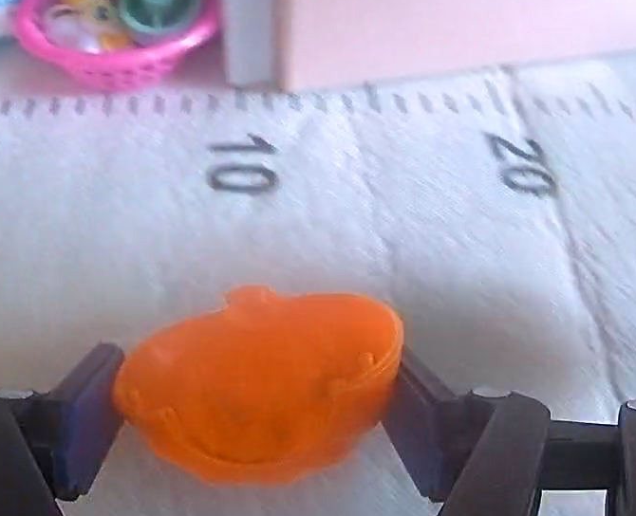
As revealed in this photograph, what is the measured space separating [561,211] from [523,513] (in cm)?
18.0

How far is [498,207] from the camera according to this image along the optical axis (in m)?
0.237

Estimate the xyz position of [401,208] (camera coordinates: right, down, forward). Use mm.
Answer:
(27, -16, 234)

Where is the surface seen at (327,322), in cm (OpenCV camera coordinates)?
(0.2, 1.2, 13.6)

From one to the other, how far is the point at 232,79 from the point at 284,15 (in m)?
0.036

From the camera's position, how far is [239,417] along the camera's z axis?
12.4 cm

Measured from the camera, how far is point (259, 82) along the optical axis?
268 millimetres

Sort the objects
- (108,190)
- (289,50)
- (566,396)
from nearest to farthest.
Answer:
(566,396)
(108,190)
(289,50)

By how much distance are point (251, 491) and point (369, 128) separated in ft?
0.470

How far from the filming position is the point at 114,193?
0.227 m

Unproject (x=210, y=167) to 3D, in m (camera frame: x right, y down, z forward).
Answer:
(-0.037, -0.031, 0.239)

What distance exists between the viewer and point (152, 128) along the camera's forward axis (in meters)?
0.251

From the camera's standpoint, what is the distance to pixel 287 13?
0.239 m

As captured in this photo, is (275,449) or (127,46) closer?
(275,449)

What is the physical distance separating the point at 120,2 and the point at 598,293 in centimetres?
19.8

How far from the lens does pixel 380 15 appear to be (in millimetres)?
248

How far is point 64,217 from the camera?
0.219m

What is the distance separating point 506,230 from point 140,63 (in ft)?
0.465

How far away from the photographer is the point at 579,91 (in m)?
0.283

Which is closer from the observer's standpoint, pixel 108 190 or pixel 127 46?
pixel 108 190

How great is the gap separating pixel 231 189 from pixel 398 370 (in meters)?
0.121

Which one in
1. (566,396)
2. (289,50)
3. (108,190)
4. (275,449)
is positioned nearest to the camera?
(275,449)
